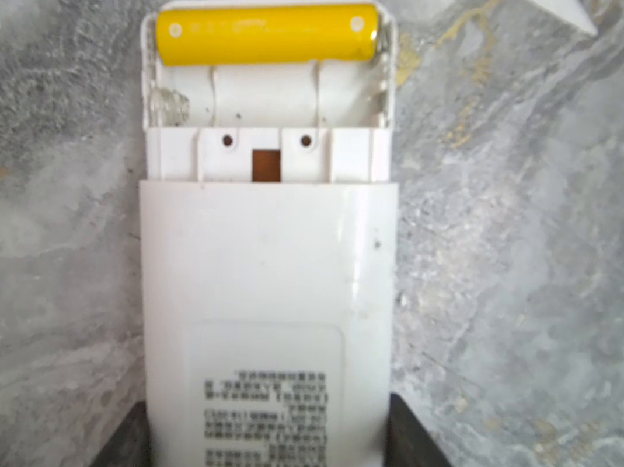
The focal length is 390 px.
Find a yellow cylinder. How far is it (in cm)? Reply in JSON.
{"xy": [266, 34], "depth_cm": 7.7}
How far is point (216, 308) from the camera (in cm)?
7.8
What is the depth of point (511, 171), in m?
0.094
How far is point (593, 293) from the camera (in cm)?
9.7
